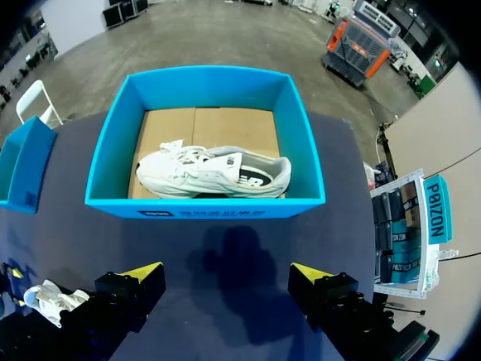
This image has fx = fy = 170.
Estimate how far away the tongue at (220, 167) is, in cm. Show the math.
True size ≈ 6.3 cm
Edge pixels: (199, 167), (239, 167)
Size in pixels = 239 − 199 = 40 px
Depth = focal length × true size ÷ size in pixels = 170 × 6.3 ÷ 40 = 26.8 cm
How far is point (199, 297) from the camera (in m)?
0.32
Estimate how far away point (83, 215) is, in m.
0.33
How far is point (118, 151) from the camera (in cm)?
29.4
